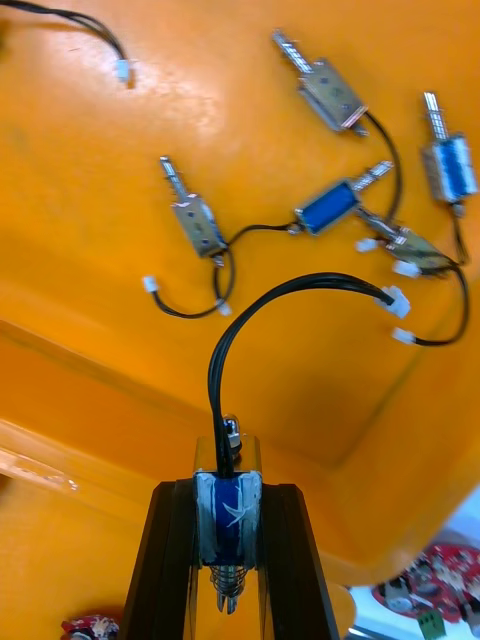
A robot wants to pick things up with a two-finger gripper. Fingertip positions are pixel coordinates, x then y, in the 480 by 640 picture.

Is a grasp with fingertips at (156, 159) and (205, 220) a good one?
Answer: No

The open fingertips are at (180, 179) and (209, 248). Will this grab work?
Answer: No

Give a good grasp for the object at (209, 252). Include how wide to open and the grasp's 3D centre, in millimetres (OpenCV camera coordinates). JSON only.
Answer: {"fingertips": [[164, 232], [227, 196]], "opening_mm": 38, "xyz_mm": [-18, -49, 203]}

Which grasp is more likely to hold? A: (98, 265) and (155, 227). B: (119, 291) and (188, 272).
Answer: B

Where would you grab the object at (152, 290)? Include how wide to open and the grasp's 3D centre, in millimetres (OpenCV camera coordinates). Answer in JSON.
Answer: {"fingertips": [[123, 306], [195, 276]], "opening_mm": 44, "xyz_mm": [-40, -10, 217]}

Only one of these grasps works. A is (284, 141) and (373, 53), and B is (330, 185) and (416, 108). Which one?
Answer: A

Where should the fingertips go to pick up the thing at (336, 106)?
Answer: [[300, 128], [358, 68]]

